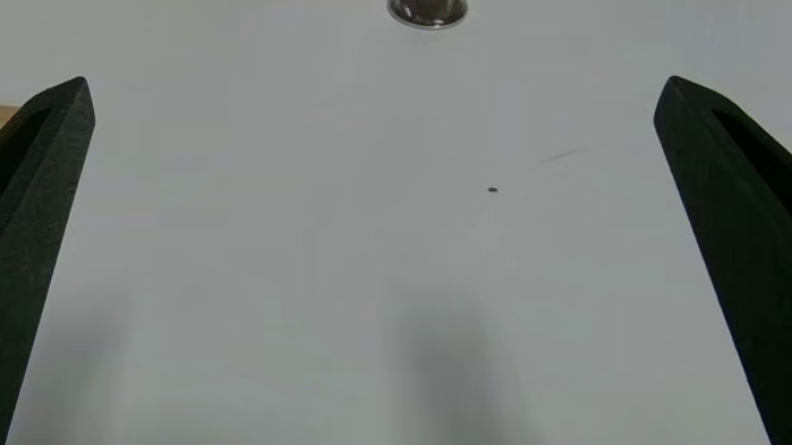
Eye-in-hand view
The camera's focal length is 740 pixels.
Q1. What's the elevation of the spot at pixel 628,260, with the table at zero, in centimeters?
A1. 0.0

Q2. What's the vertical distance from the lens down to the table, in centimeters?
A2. 18.9

